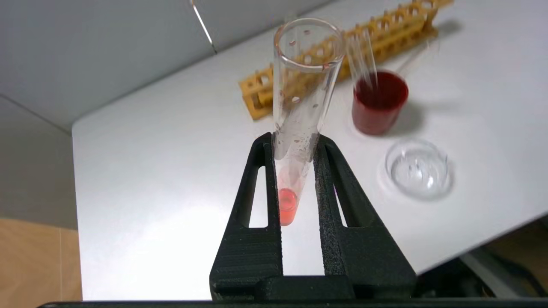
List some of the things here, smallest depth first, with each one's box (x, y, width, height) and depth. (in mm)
1. red plastic cup: [352, 71, 56, 64], 416 mm
2. clear glass petri dish: [385, 139, 63, 59], 459 mm
3. wooden test tube rack: [239, 0, 214, 120], 499 mm

